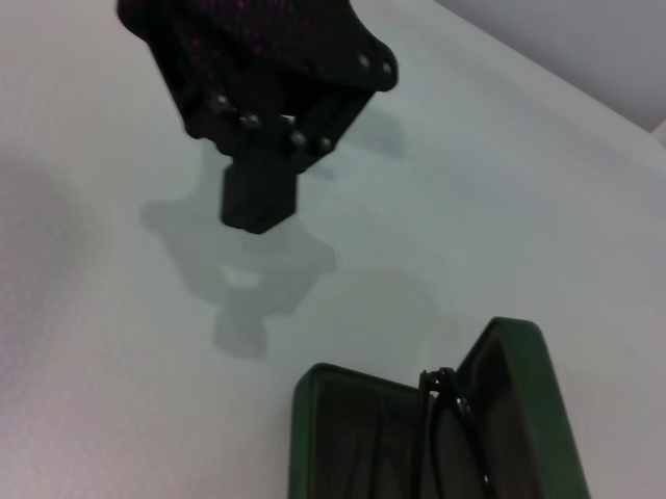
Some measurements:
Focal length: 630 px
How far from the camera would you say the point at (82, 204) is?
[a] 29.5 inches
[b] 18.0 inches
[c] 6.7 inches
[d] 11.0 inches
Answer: [d] 11.0 inches
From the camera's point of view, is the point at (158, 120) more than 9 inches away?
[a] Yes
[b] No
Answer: [a] Yes
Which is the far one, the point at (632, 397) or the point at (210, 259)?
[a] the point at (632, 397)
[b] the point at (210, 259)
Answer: [a] the point at (632, 397)
